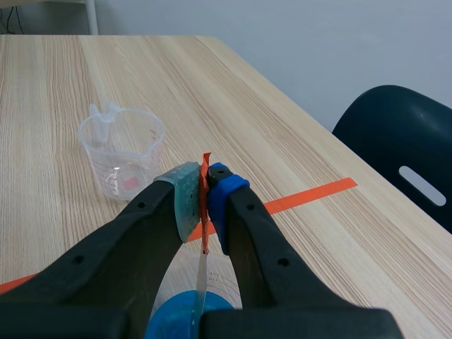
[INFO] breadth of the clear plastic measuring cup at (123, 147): 78 millimeters
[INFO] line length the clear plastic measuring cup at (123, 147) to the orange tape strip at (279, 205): 226 millimeters
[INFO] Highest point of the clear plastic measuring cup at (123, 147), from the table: 86 millimeters
